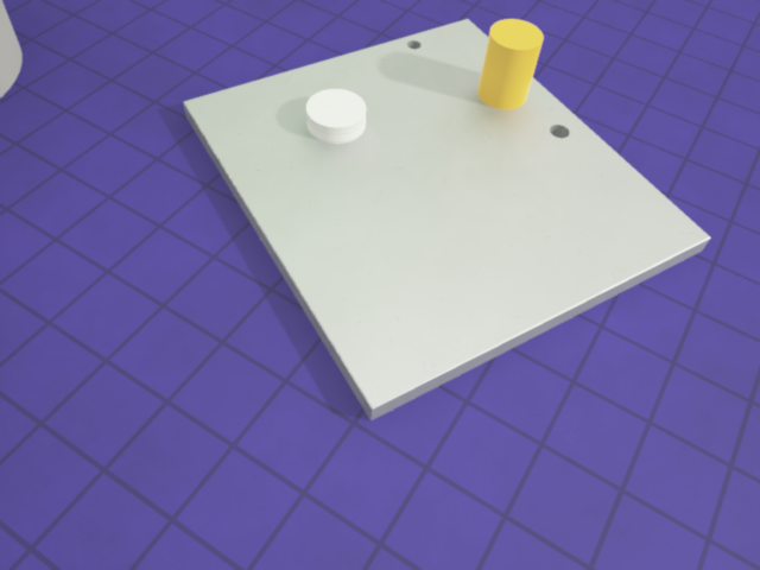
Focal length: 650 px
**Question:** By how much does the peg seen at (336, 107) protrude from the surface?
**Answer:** ~10 millimetres.

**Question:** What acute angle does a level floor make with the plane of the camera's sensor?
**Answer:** ~37°.

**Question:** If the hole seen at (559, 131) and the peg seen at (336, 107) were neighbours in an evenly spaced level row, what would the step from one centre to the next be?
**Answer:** ~120 millimetres.

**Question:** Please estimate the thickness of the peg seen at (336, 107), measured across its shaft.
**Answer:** ~31 millimetres.

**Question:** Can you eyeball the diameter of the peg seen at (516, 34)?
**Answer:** ~28 millimetres.

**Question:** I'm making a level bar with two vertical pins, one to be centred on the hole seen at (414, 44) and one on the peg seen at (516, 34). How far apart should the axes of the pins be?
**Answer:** ~65 millimetres.

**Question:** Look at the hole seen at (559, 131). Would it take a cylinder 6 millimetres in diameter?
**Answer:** Yes.

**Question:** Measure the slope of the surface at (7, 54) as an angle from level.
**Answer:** ~88°.

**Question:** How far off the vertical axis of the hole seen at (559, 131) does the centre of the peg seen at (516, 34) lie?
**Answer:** ~41 millimetres.

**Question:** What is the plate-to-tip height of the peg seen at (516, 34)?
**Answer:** ~37 millimetres.

